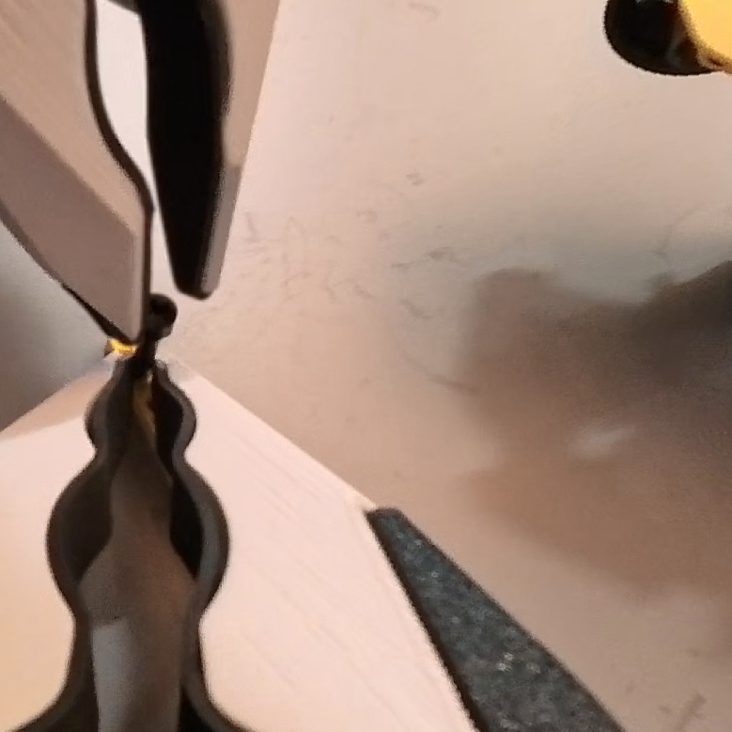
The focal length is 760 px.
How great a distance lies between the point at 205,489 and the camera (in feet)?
0.320

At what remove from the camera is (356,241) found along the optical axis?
0.190 metres

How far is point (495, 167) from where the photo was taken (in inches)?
8.38

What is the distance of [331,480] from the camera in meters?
0.103

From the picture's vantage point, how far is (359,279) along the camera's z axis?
0.612 ft
